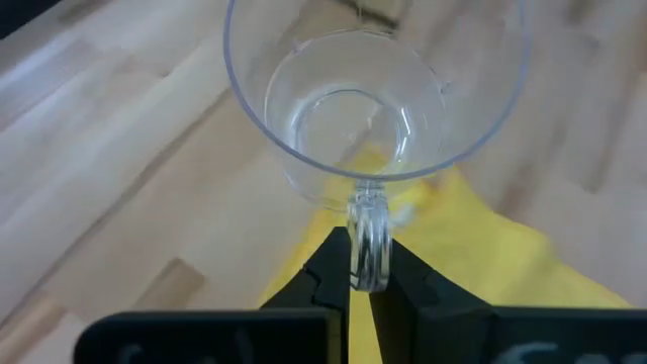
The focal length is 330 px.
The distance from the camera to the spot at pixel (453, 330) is 44 millimetres.
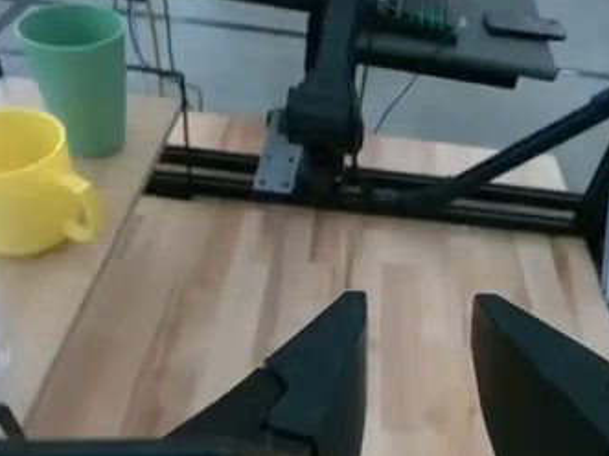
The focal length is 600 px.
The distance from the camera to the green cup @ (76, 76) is 523 millimetres.
